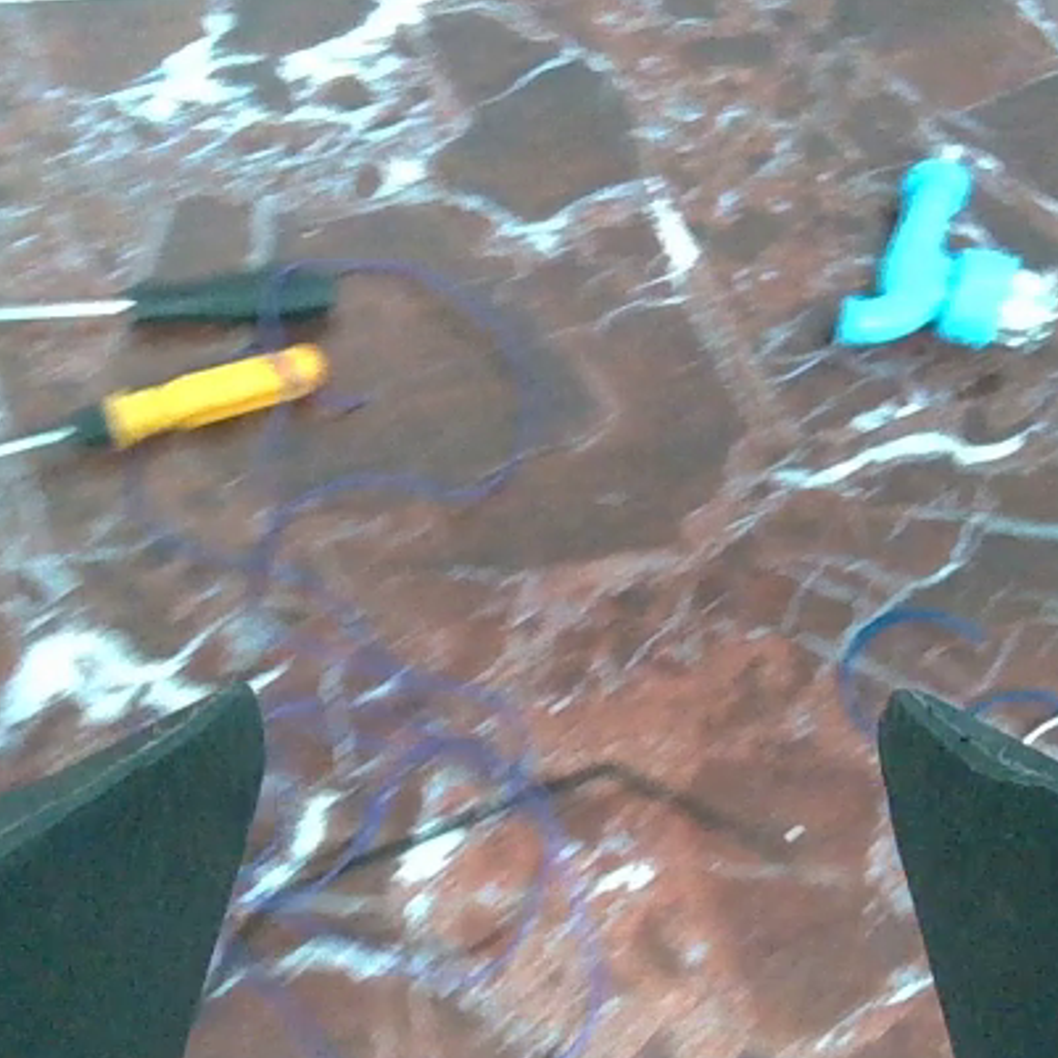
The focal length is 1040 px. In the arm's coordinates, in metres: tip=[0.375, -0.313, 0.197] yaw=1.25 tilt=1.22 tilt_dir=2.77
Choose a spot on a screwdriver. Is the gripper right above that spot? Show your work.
Screwdriver: pixel (249, 383)
Spot straight below the gripper: (461, 836)
Offset right in the picture ≈ -0.082 m
Offset up in the picture ≈ 0.155 m
Picture right, in the arm's axes = (cos(yaw), sin(yaw)) = (cos(1.25), sin(1.25)) = (0.315, 0.949)
Picture up, in the arm's axes = (-sin(yaw), cos(yaw)) = (-0.949, 0.315)
Move = offset right · picture right + offset up · picture up = -0.082 · (0.315, 0.949) + 0.155 · (-0.949, 0.315) = (-0.173, -0.029) m
Target = tip + move = (0.375, -0.313) + (-0.173, -0.029) = (0.202, -0.342) m
Length of the move = √((-0.173)² + (-0.029)²) = 0.175 m
Lined up (within 0.02 m)? 0.175 ≥ 0.02, so no
